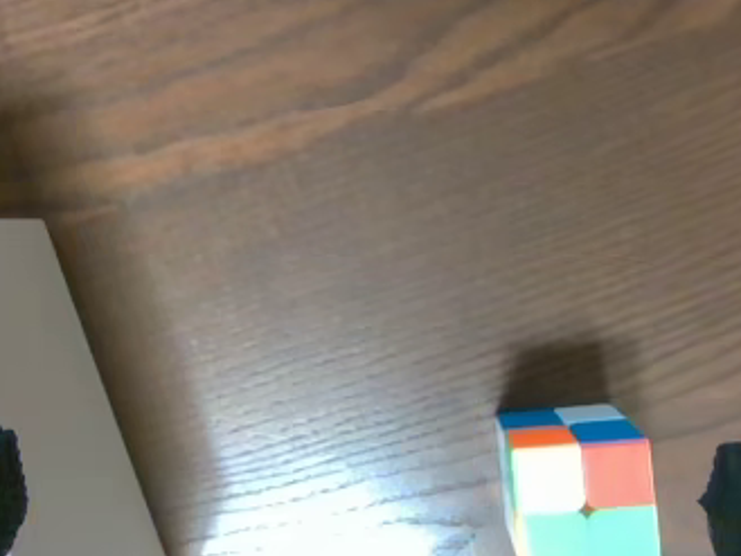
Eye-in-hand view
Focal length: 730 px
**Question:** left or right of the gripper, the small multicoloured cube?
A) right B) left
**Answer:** A)

